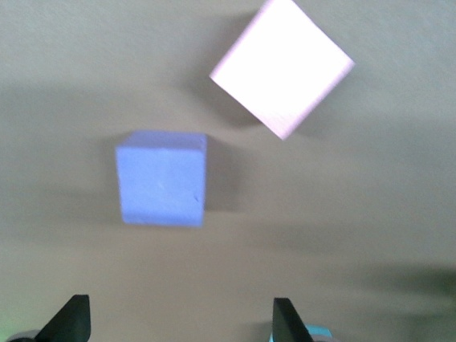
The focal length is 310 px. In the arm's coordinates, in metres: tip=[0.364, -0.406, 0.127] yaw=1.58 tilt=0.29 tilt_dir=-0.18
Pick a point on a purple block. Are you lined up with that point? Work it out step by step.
Purple block: pixel (161, 178)
Spot straight below the gripper: (198, 208)
Error right in the picture ≈ -0.021 m
Error up in the picture ≈ 0.049 m
Picture right, in the arm's axes = (cos(yaw), sin(yaw)) = (cos(1.58), sin(1.58)) = (-0.009, 1.000)
Picture up, in the arm's axes = (-sin(yaw), cos(yaw)) = (-1.000, -0.009)
Move = error right · picture right + error up · picture up = -0.021 · (-0.009, 1.000) + 0.049 · (-1.000, -0.009) = (-0.049, -0.021) m
Goal = tip + move = (0.364, -0.406) + (-0.049, -0.021) = (0.315, -0.427) m
Length of the move = √((-0.049)² + (-0.021)²) = 0.053 m
Lined up (within 0.02 m)? 0.053 ≥ 0.02, so no
